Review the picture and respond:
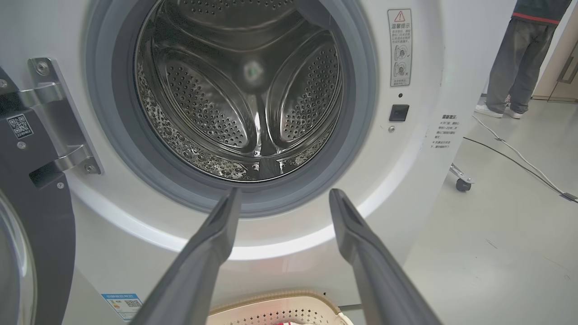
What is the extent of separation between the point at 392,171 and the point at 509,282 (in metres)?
0.600

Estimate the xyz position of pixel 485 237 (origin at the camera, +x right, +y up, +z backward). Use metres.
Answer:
(0.642, -0.210, -0.706)

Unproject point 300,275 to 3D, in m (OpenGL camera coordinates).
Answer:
(0.019, -0.179, -0.388)

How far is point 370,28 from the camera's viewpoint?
0.220 meters

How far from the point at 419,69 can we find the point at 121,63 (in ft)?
1.082

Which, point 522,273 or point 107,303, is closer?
point 107,303

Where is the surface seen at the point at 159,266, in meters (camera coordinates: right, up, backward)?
(-0.201, -0.143, -0.335)

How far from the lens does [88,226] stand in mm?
283

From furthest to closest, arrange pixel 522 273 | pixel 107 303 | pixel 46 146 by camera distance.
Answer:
1. pixel 522 273
2. pixel 107 303
3. pixel 46 146

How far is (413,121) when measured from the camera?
273 millimetres

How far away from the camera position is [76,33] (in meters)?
0.192

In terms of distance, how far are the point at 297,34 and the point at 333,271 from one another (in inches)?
19.57

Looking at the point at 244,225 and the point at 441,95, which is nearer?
the point at 441,95

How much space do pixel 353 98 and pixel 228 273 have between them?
0.323 m

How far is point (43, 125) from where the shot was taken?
209 mm

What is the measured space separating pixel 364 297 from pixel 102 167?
1.058 ft

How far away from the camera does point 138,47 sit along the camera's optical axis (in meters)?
0.267

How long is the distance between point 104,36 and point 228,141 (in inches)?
16.64

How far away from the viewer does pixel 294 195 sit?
12.38 inches

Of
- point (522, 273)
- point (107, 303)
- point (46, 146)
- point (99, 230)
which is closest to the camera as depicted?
point (46, 146)

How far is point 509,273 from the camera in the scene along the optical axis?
0.592m

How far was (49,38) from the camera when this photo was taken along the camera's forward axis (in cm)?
19.0

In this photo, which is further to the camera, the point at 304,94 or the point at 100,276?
the point at 304,94
